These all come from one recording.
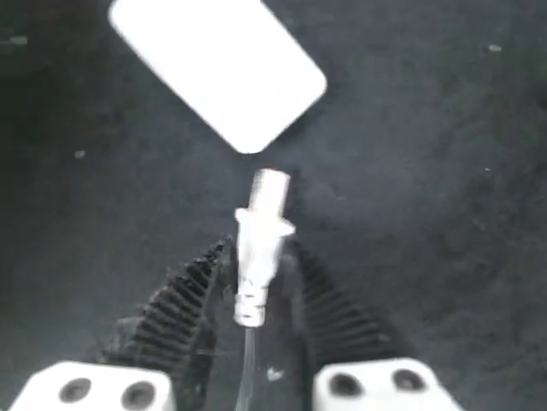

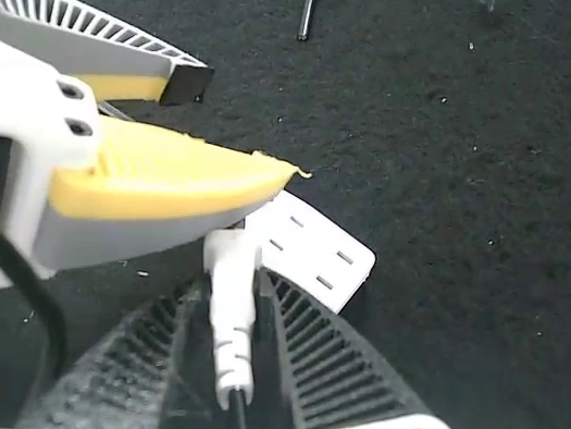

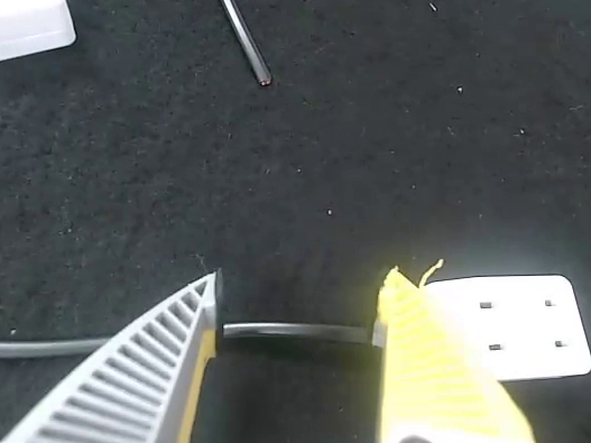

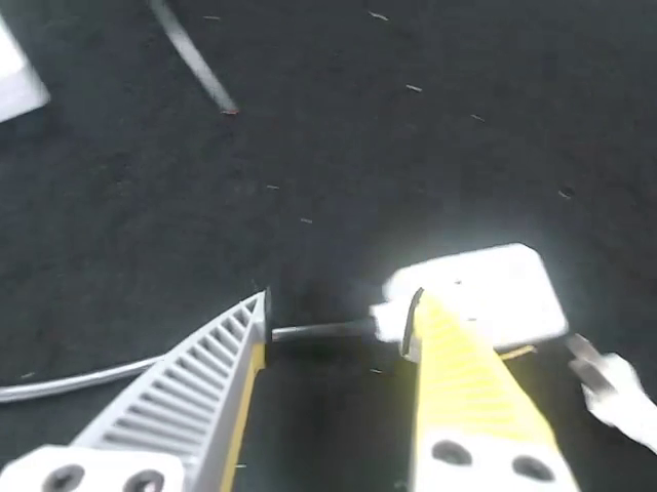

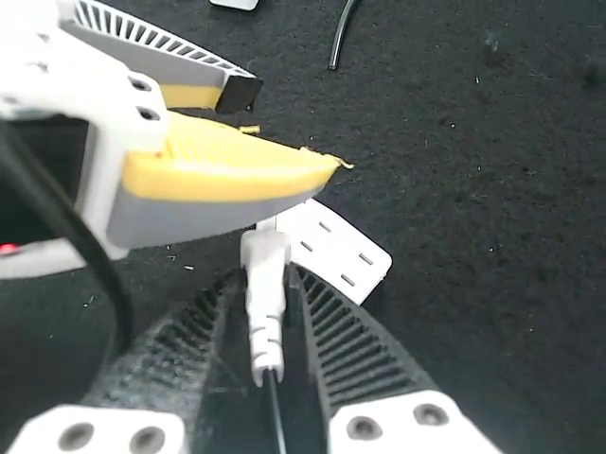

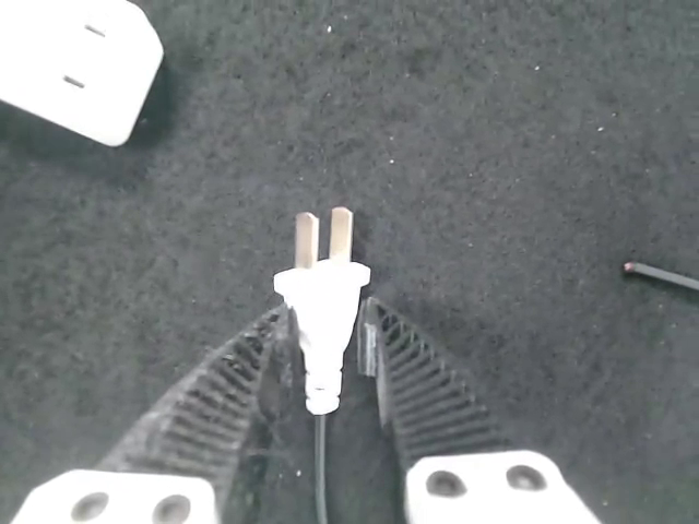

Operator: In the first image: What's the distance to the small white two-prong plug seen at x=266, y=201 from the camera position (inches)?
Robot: 4.7 inches.
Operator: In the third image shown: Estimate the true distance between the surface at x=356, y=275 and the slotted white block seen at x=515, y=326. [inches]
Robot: 1.9 inches.
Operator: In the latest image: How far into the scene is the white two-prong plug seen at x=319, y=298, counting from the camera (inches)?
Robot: 4.6 inches.
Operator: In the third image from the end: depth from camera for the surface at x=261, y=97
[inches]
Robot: 7.4 inches.
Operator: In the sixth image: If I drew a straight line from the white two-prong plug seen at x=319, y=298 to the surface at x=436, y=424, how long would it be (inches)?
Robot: 1.6 inches.
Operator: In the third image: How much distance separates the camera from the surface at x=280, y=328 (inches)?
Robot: 6.0 inches.
